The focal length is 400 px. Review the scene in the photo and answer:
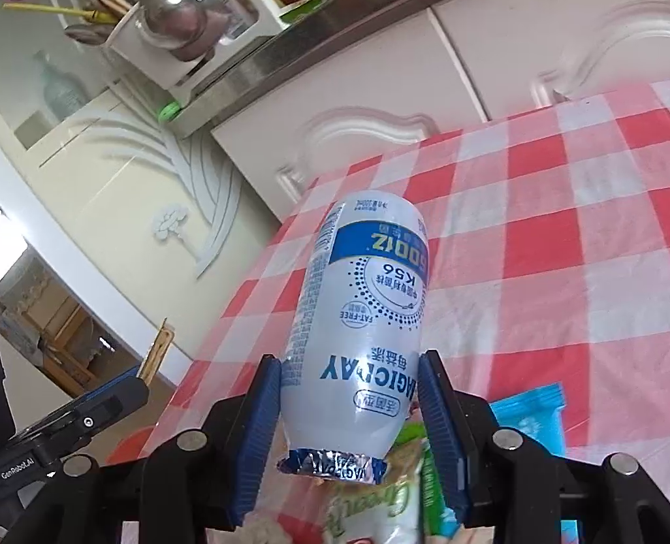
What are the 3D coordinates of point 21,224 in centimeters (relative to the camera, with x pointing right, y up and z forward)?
(-42.2, 5.9, 41.2)

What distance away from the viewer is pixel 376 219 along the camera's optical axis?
0.128m

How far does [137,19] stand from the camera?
384 mm

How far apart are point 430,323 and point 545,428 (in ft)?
0.384

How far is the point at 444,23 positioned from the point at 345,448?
0.405 m

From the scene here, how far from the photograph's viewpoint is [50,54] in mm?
458

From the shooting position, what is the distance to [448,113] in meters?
0.422

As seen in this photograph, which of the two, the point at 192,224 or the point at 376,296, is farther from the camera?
the point at 192,224

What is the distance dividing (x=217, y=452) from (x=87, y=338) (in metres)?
2.725

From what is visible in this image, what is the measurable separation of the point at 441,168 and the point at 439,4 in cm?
17.5

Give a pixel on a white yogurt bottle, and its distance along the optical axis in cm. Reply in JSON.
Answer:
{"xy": [362, 320], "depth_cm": 10.9}

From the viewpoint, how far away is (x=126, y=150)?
57.3 centimetres

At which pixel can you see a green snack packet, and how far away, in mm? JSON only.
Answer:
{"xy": [378, 516], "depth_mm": 153}

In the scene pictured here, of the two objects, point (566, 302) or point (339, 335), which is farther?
point (566, 302)

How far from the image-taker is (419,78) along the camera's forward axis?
0.404 metres

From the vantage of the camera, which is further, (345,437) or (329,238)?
(329,238)

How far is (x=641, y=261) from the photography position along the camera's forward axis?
180mm

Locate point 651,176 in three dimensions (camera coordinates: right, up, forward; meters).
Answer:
(0.221, 0.066, 0.210)

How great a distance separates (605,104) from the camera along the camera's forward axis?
0.293 m
